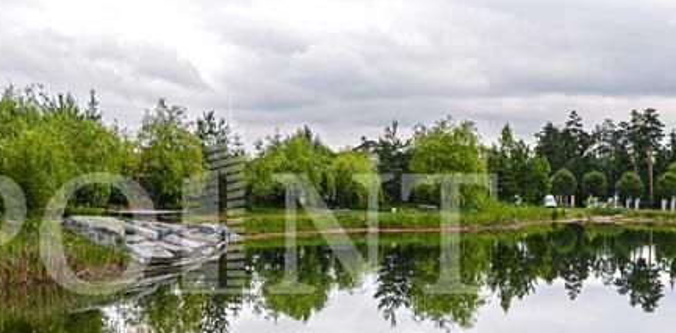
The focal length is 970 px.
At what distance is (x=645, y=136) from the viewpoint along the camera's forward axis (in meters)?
79.2

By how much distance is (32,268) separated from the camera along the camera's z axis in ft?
72.7

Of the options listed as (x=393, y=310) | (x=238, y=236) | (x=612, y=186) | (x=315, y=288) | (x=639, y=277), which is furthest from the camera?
(x=612, y=186)

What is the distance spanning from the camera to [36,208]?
2707cm

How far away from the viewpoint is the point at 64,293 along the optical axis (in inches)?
842

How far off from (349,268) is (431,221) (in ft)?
63.7

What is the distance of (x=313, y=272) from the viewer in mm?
27869

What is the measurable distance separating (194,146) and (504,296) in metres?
19.7

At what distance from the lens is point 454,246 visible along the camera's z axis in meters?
38.5

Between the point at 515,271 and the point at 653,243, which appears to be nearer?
the point at 515,271

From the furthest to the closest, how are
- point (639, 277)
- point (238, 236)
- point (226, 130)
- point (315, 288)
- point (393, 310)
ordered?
point (226, 130) → point (238, 236) → point (639, 277) → point (315, 288) → point (393, 310)

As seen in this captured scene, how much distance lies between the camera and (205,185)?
42033 millimetres

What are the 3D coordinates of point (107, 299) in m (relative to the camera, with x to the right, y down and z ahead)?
(-5.01, 2.90, 20.84)

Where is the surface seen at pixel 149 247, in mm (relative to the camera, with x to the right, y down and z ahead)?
(-5486, 2375, 27982)

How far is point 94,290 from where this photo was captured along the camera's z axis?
22200 millimetres

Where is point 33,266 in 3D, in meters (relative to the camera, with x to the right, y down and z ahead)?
(-7.11, 2.36, 22.21)

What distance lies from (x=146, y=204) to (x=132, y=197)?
141 cm

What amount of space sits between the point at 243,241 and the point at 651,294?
56.8ft

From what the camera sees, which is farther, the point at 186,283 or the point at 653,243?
the point at 653,243

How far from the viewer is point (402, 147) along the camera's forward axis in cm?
6412

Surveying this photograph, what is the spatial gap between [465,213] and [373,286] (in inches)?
1031

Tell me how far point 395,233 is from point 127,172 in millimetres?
12652
